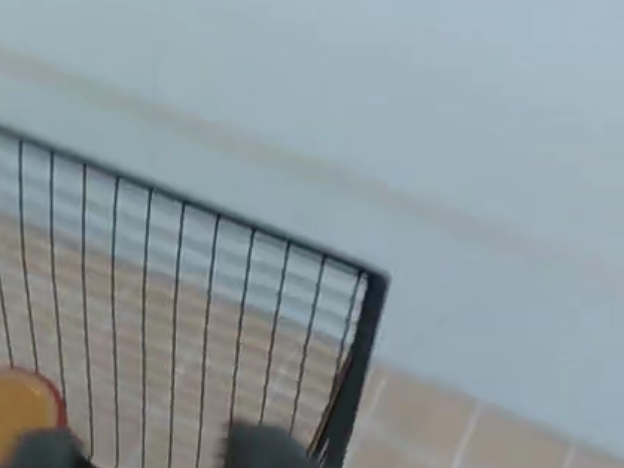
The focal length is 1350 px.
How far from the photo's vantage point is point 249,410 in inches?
28.62

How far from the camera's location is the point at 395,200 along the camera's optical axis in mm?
619

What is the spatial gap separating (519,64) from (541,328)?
0.532 feet

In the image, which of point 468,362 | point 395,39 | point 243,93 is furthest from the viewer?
point 468,362

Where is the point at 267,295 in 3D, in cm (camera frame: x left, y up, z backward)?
(2.4, -3.3, -72.9)

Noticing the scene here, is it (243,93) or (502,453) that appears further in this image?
(502,453)

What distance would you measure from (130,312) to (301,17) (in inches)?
10.39

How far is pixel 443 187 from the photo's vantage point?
1.972 ft

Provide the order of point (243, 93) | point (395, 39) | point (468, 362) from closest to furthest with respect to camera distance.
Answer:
point (395, 39) → point (243, 93) → point (468, 362)

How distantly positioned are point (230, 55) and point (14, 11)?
111 millimetres

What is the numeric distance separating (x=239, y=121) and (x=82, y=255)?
19.5 centimetres

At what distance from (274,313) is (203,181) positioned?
0.357 feet

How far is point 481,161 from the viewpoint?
581mm

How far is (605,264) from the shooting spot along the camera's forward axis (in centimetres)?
60.3

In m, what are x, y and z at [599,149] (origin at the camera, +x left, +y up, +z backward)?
(-0.111, 0.033, -0.553)

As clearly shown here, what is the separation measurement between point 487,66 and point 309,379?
0.256 meters

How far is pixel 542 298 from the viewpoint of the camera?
24.95 inches

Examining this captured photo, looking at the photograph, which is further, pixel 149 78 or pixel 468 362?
pixel 468 362

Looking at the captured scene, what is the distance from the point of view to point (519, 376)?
685mm

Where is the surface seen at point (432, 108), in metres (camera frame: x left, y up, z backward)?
(-0.049, 0.052, -0.568)

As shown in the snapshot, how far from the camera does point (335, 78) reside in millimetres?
574

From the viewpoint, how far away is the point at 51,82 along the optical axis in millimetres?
648
